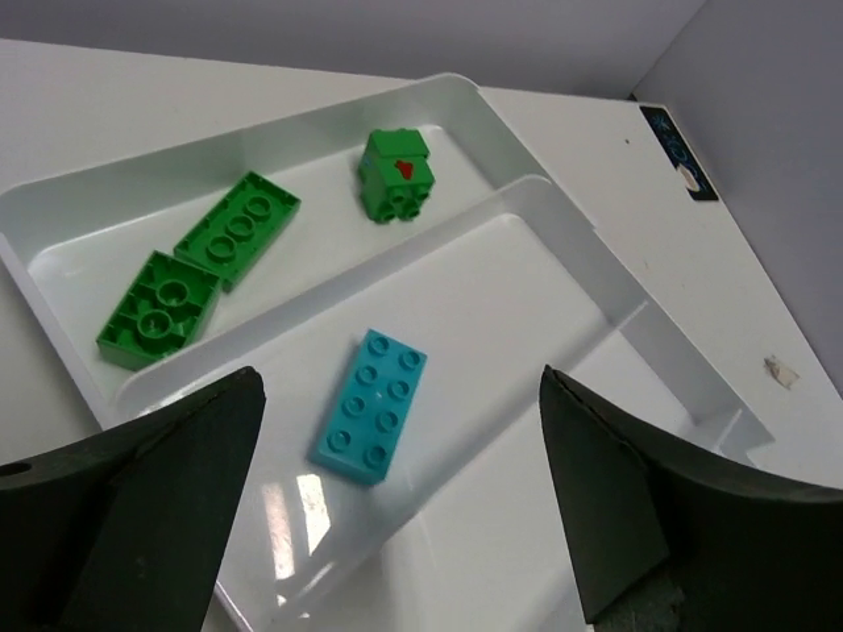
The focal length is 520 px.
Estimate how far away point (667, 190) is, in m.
0.42
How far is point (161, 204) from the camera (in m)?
0.26
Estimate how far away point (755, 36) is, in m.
0.41
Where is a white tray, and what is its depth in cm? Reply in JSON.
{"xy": [502, 283], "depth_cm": 31.2}
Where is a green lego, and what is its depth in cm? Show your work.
Pixel: (165, 308)
Endpoints: (127, 367), (193, 267)
Size in pixels = sqrt((193 - 127)**2 + (367 - 267)**2) = 120 px
Actual size ~ 5.0 cm
Depth = focal length * actual size / size in pixels = 520 * 5.0 / 120 = 21.7 cm
